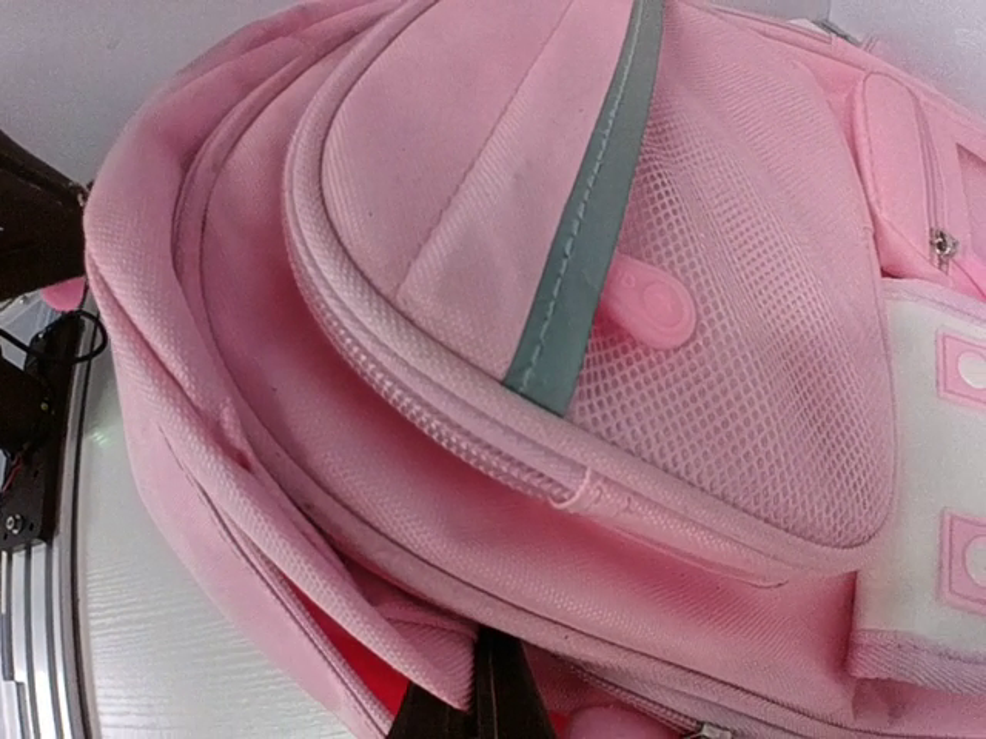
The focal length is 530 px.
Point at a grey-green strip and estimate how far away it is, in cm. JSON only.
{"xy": [546, 365], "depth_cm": 8.4}
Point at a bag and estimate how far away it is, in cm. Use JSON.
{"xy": [518, 311], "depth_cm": 8.8}
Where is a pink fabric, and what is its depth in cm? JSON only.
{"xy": [285, 478], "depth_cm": 8.1}
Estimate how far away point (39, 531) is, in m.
0.259
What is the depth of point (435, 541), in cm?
8.1
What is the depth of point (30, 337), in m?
0.371
